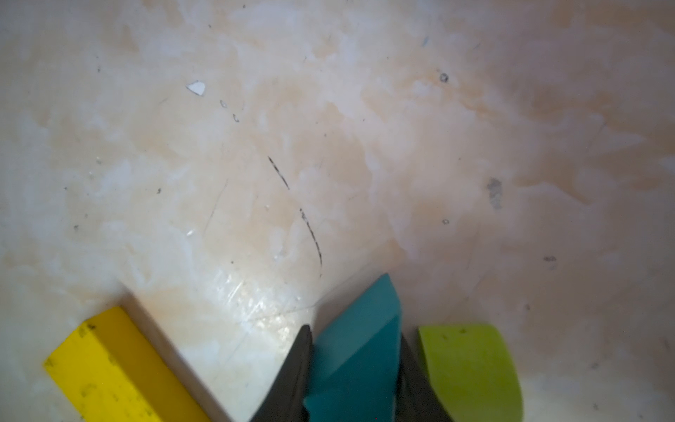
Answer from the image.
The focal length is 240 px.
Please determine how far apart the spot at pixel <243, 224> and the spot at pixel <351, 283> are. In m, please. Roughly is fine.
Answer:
roughly 0.05 meters
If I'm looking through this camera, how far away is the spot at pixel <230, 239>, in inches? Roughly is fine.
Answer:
roughly 4 inches
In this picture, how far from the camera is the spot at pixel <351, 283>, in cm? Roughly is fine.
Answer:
roughly 10 centimeters
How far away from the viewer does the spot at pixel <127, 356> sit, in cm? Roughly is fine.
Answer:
roughly 10 centimeters
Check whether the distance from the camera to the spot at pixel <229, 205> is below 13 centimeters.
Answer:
yes
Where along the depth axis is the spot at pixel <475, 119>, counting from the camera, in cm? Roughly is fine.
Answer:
roughly 9 centimeters
